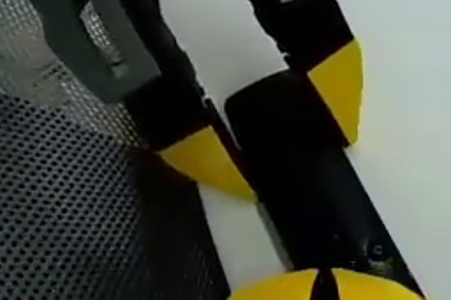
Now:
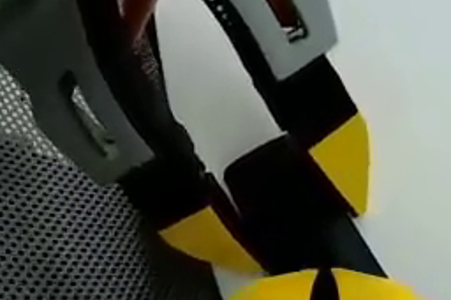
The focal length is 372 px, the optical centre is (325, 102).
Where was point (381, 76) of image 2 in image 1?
[376, 30]
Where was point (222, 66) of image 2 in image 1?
[219, 14]
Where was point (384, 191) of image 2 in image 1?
[376, 139]
